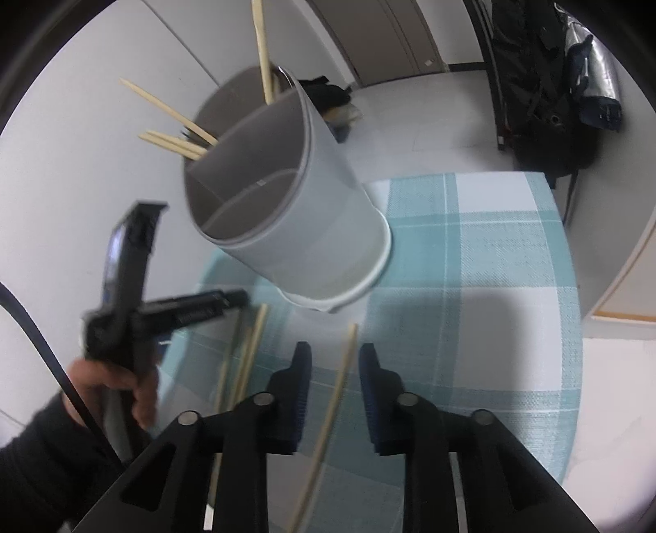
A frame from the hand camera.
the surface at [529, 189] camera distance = 16.9 cm
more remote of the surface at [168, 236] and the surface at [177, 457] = The surface at [168, 236]
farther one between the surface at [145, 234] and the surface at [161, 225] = The surface at [161, 225]
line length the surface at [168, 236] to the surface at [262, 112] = 96.3 cm
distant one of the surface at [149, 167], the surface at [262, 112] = The surface at [149, 167]
